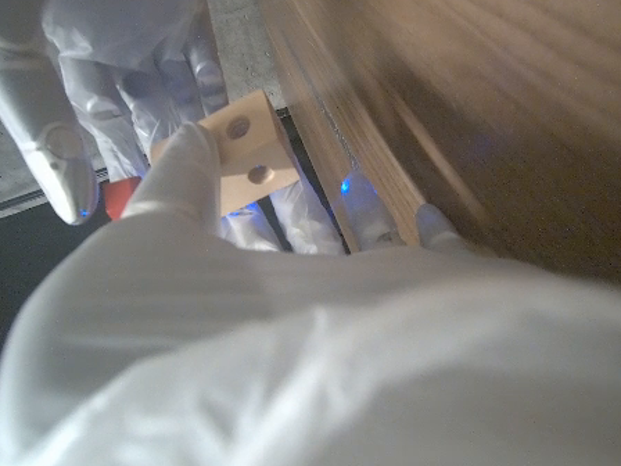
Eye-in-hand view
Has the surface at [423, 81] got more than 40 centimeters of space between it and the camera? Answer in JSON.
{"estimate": false}

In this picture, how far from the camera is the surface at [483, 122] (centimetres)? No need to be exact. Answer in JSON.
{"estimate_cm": 12}

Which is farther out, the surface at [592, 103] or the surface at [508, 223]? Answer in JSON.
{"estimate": "surface at [508, 223]"}

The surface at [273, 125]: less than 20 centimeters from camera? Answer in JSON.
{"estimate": true}

